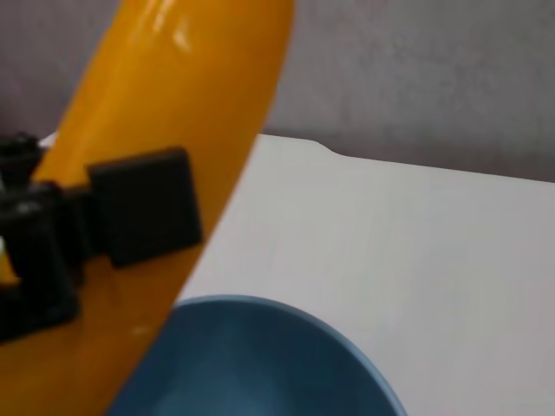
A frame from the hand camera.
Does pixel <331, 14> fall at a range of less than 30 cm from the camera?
no
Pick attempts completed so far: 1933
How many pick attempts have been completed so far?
So far, 1933 pick attempts have been completed.
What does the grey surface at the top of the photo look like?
Mottled and slightly blotchy
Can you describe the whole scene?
A large, glossy orange object with a black part against it fills the left side, close to the camera. Below it is part of a round blue object with a rim, resting on a plain white surface. A mottled grey area runs across the background.
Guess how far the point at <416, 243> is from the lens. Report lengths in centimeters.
42.6 cm
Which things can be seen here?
Orange object, black gripper part, round blue object, white surface, grey background
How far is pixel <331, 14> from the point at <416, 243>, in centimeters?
22.1 cm
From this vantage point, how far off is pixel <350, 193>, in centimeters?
48.8 cm
